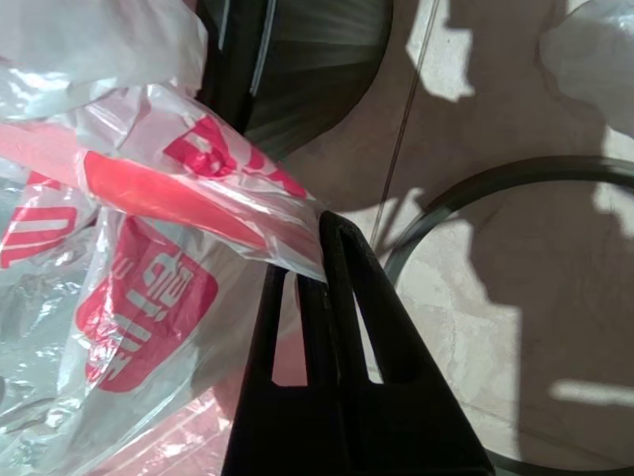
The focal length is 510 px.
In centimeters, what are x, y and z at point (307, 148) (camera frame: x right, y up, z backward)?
(-0.8, 6.4, -37.4)

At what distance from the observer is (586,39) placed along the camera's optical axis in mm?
283

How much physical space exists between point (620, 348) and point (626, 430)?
0.204ft

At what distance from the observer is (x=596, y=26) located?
27.8 cm

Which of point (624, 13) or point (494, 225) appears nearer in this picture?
point (624, 13)

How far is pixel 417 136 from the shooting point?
34.4 centimetres

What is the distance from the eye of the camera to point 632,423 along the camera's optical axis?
0.353 meters

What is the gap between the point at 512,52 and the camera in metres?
0.310

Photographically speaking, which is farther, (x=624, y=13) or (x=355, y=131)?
(x=355, y=131)

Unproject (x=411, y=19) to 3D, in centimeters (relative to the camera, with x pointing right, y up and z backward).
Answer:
(5.7, 13.5, -32.3)

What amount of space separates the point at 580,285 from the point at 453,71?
0.518 feet

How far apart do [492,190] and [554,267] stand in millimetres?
64

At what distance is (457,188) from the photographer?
0.344m

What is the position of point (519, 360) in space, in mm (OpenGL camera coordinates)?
(141, -86, -367)

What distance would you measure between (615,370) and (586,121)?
6.46 inches

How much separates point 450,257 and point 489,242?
0.027 metres

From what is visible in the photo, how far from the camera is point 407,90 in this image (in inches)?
13.27

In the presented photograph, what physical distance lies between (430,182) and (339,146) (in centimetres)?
6.7

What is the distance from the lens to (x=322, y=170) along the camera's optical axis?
374 mm

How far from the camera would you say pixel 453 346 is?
0.380m

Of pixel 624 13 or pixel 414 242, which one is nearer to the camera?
pixel 624 13
